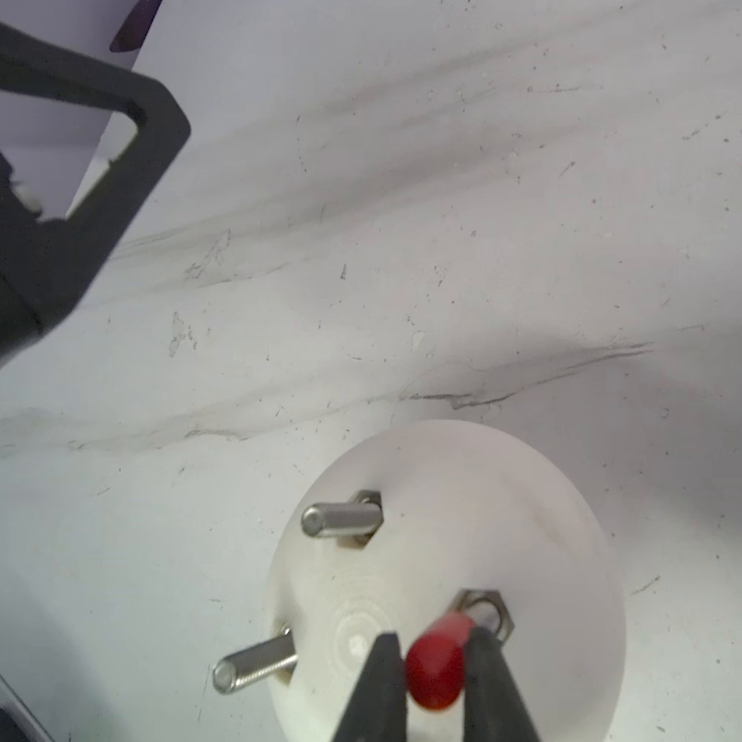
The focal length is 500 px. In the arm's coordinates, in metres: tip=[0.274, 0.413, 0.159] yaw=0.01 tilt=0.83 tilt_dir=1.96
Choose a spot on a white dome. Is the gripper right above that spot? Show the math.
White dome: at (534, 539)
Spot straight below the gripper: (431, 658)
Gap right in the picture ≈ 0.012 m
Gap up in the picture ≈ 0.020 m
Picture right, in the arm's axes = (cos(yaw), sin(yaw)) = (cos(0.01), sin(0.01)) = (1.000, 0.010)
Picture up, in the arm's axes = (-sin(yaw), cos(yaw)) = (-0.010, 1.000)
Move = gap right × picture right + gap up × picture up = 0.012 × (1.000, 0.010) + 0.020 × (-0.010, 1.000) = (0.012, 0.020) m
New position = tip + move = (0.274, 0.413) + (0.012, 0.020) = (0.286, 0.433) m
Distance to move = √(0.012² + 0.020²) = 0.023 m
Lined up (within 0.02 m)? 0.023 ≥ 0.02, so no
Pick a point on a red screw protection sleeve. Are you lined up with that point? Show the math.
Red screw protection sleeve: at (435, 670)
Spot straight below the gripper: (431, 658)
Gap right in the picture ≈ 0.004 m
Gap up in the picture ≈ 0.001 m
Picture right, in the arm's axes = (cos(yaw), sin(yaw)) = (cos(0.01), sin(0.01)) = (1.000, 0.010)
Picture up, in the arm's axes = (-sin(yaw), cos(yaw)) = (-0.010, 1.000)
Move = gap right × picture right + gap up × picture up = 0.004 × (1.000, 0.010) + 0.001 × (-0.010, 1.000) = (0.004, 0.001) m
New position = tip + move = (0.274, 0.413) + (0.004, 0.001) = (0.278, 0.414) m
Distance to move = √(0.004² + 0.001²) = 0.004 m
Lined up (within 0.02 m)? 0.004 < 0.02, so yes
